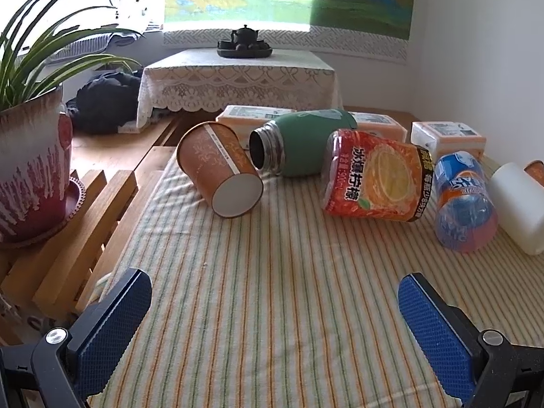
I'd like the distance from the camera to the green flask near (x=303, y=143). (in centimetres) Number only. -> 33.0
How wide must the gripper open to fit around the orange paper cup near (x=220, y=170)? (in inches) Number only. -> 2.3
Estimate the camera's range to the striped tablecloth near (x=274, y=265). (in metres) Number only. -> 0.242
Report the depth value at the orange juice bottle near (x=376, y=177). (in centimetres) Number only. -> 25.6
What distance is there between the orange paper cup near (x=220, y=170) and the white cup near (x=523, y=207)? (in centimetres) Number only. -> 32.2
